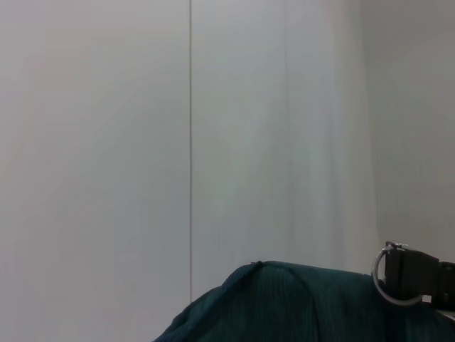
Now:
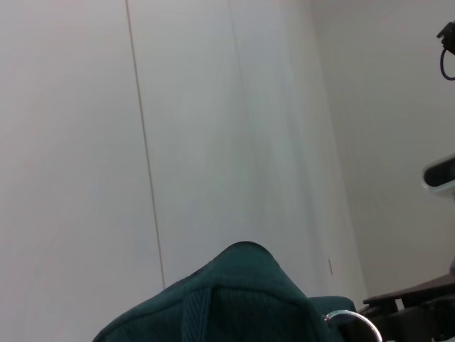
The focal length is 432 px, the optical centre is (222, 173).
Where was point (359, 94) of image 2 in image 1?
[403, 125]
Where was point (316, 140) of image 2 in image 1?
[353, 166]
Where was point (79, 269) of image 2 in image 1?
[119, 257]
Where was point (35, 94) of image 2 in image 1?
[101, 90]
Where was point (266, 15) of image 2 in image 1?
[319, 38]
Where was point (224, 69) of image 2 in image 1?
[272, 86]
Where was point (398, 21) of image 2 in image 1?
[451, 58]
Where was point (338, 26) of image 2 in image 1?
[389, 56]
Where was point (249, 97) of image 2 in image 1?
[293, 116]
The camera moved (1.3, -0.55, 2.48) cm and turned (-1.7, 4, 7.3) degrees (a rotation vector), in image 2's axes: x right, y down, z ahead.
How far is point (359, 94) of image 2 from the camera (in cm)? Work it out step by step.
In image 1: (403, 125)
Lens distortion: small
Without the rotation = (403, 125) rotated by (1.7, -4, -7.3) degrees = (361, 93)
Disparity in x = 361 − 359 = 2 px, too small to triangulate
Depth by eye ≈ 152.5 cm
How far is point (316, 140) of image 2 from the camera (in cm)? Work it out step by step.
In image 1: (353, 166)
Lens distortion: small
Without the rotation = (353, 166) rotated by (1.7, -4, -7.3) degrees = (318, 139)
Disparity in x = 318 − 316 = 2 px, too small to triangulate
Depth by eye ≈ 132.7 cm
